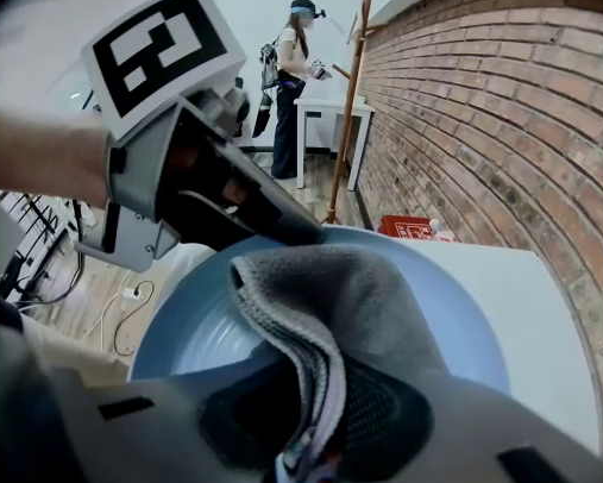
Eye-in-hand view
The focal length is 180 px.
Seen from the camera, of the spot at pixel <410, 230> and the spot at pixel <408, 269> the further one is the spot at pixel <410, 230>.
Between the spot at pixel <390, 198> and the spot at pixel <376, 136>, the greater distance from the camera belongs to the spot at pixel <376, 136>.
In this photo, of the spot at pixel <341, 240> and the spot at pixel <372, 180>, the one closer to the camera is the spot at pixel <341, 240>.
